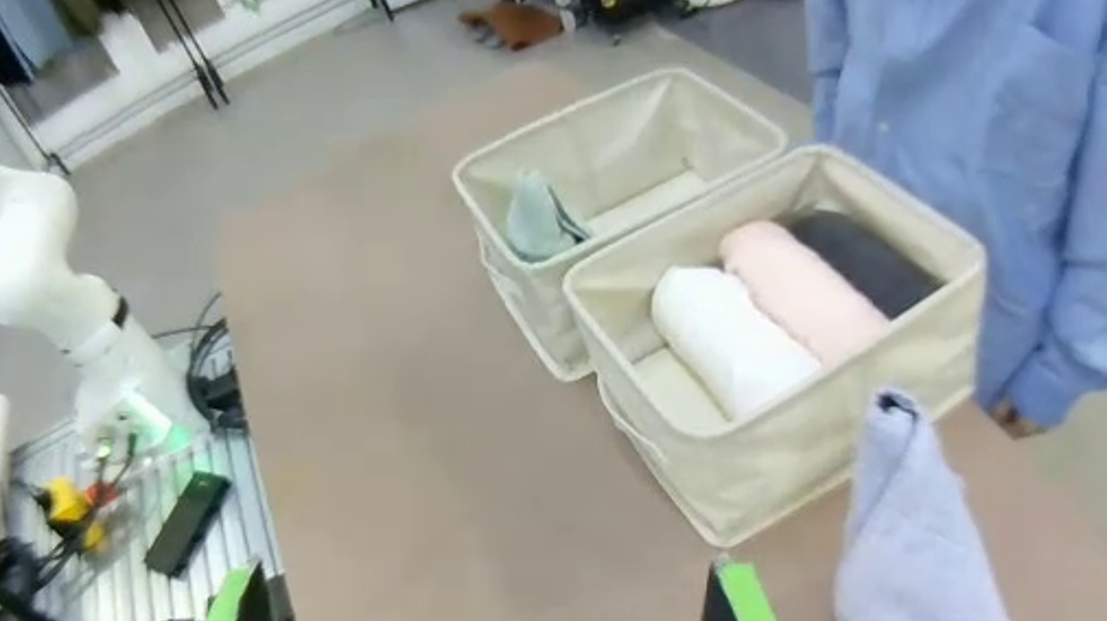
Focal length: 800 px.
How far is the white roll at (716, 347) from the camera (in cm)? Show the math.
True size ≈ 7.3 cm
Edges: (693, 371), (755, 309)
Size in the image = √((755 - 693)² + (371 - 309)²) = 88 px
Depth = focal length × true size / size in the image = 800 × 7.3 / 88 = 66.4 cm
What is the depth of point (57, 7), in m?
3.47
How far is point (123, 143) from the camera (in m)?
4.10
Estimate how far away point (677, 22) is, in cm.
303.0
